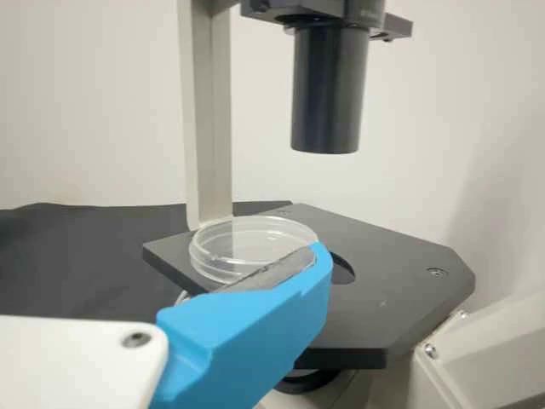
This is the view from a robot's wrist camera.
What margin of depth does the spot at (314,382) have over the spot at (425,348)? 2.7 inches.
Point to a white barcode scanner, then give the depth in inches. No white barcode scanner visible.
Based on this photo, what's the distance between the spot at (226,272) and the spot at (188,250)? 2.4 inches.
